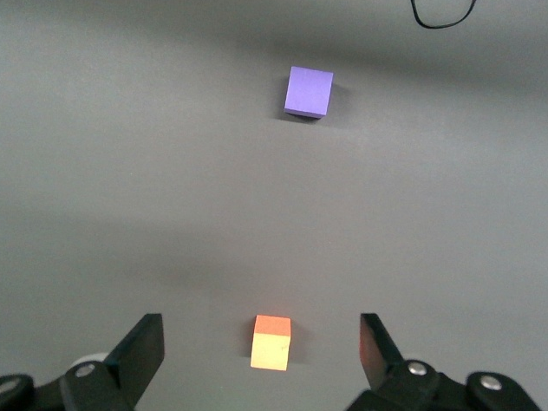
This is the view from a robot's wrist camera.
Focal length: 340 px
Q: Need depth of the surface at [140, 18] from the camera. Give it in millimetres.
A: 527 mm
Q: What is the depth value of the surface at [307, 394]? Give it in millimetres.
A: 623 mm
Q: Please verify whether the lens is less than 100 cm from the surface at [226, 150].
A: yep
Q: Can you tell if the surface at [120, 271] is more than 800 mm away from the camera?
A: nope
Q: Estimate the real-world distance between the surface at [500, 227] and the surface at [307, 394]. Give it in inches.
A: 18.0 in
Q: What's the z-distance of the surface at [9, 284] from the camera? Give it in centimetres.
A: 60.6 cm
